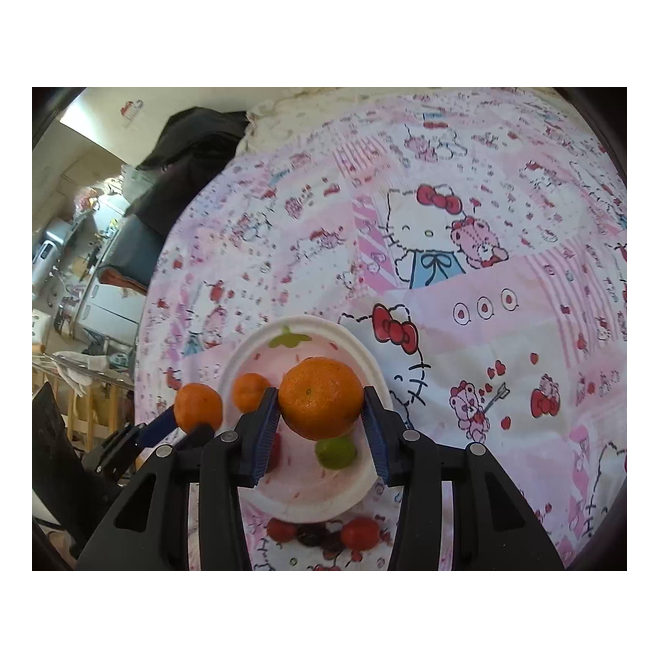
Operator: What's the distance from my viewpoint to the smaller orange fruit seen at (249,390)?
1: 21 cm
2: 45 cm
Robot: 1
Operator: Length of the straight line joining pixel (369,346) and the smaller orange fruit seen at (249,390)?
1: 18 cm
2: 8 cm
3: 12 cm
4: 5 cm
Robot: 3
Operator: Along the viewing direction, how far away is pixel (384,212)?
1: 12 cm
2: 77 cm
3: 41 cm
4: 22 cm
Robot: 4
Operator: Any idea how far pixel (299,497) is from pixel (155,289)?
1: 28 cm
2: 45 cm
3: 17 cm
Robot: 2
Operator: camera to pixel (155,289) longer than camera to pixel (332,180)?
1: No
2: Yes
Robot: 2
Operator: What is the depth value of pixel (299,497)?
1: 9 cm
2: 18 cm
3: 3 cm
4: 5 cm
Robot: 2
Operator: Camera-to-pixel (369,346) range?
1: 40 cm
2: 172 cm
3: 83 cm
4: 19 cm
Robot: 4
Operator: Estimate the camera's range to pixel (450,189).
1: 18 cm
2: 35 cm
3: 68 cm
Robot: 1
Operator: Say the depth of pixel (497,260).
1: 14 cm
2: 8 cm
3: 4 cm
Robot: 1
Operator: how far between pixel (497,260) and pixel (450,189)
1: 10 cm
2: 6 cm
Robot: 1
